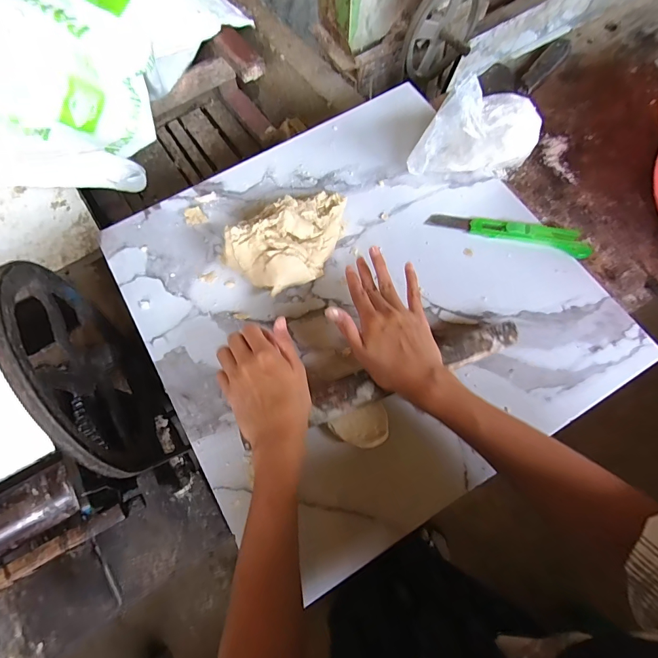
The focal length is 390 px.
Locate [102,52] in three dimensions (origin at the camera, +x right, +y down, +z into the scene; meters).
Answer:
(-0.418, -0.510, 0.711)

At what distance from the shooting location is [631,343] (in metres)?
0.43

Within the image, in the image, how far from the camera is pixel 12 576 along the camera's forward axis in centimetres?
37.1

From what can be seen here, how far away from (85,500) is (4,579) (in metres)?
0.11

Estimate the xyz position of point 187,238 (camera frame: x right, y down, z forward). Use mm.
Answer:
(-182, -116, 496)

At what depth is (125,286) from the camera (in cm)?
47.6

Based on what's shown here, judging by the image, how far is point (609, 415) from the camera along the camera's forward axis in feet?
4.58

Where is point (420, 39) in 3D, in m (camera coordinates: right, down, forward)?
(0.195, -0.618, 0.824)

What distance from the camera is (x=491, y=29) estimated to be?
156.8 centimetres

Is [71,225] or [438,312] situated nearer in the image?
[438,312]

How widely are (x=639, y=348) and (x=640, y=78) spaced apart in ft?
1.45

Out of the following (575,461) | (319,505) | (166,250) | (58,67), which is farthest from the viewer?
(58,67)

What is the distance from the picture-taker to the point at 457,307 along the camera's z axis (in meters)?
0.46

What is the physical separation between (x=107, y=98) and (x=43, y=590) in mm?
848

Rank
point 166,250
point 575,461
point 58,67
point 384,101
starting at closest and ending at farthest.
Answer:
point 575,461 < point 166,250 < point 384,101 < point 58,67

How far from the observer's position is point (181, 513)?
592 millimetres

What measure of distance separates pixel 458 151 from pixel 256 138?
2.165 ft

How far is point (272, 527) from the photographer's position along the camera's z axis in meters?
0.30

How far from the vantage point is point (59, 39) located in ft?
2.25

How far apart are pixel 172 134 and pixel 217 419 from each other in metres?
0.94

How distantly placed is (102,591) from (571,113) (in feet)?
3.24
